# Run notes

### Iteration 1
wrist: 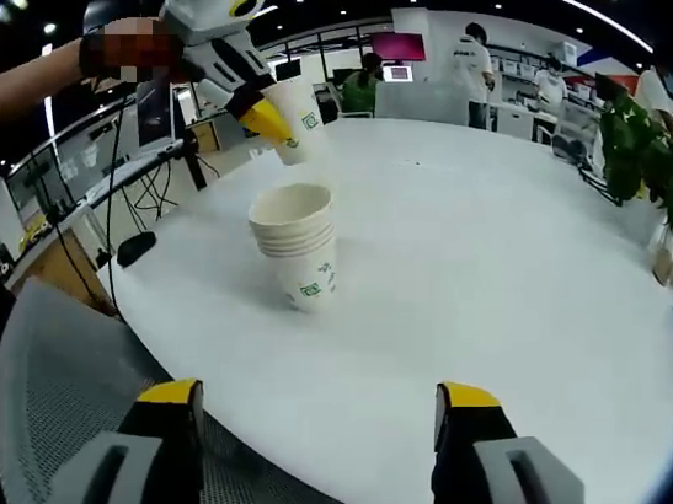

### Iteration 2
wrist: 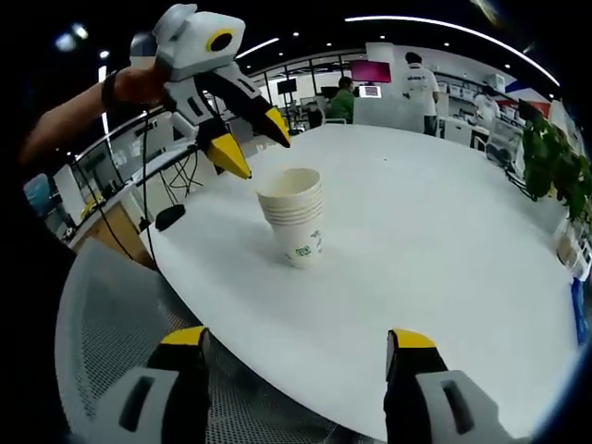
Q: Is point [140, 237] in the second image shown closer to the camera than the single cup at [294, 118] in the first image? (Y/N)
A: N.
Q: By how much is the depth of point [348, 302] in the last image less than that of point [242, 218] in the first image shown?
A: 0.238 m.
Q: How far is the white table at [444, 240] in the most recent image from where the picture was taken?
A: About 0.254 m.
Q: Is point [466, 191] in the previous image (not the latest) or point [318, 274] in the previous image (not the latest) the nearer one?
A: Point [318, 274] in the previous image (not the latest).
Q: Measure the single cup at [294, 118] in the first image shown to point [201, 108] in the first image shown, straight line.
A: About 5.402 m.
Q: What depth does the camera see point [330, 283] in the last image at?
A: About 0.244 m.
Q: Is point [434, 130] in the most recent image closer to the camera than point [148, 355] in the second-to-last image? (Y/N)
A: N.
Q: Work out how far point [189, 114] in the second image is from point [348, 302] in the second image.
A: About 0.261 m.
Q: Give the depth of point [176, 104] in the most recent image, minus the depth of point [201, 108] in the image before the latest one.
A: -3.940 m.
